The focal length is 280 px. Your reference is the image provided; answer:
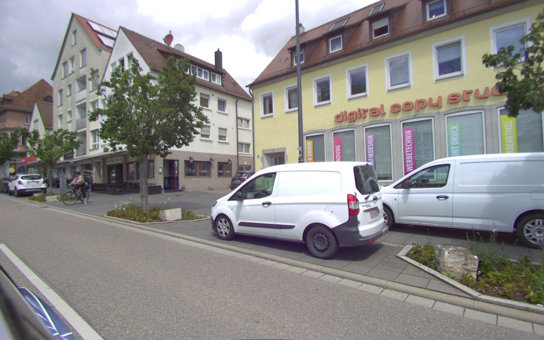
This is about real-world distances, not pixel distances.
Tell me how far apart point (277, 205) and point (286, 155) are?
1216cm

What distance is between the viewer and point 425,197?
6376 mm

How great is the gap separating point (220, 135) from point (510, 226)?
2245cm

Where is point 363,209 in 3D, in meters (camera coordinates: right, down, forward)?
(1.60, 0.66, 4.73)

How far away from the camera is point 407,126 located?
1323 centimetres

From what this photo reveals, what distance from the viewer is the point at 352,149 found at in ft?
48.9

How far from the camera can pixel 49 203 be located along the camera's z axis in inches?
622

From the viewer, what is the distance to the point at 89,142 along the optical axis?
2717 centimetres

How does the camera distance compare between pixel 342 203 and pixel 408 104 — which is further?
pixel 408 104

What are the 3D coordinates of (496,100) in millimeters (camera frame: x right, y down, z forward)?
(9015, -2611, 11127)

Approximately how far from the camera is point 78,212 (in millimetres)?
12159

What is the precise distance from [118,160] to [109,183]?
2.96 metres

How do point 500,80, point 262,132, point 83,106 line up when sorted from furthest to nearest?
point 83,106, point 262,132, point 500,80

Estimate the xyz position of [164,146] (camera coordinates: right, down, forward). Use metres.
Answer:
(-3.94, -0.84, 10.75)

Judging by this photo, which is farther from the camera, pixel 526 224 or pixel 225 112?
pixel 225 112

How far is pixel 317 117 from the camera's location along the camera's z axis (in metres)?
16.1

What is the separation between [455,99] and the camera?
11.9 m

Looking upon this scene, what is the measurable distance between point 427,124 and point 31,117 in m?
52.0

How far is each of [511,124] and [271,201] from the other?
10.9 m

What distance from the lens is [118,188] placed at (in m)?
24.5

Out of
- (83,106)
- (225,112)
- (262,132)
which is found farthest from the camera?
(83,106)

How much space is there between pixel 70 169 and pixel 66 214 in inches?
911

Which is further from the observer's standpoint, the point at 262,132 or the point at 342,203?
the point at 262,132
